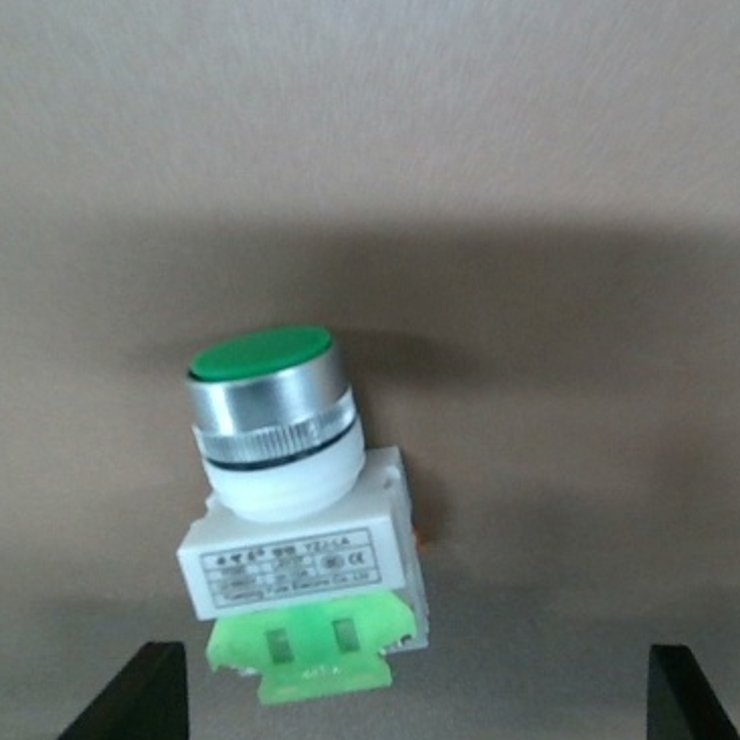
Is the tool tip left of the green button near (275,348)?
No

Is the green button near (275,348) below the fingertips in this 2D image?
No

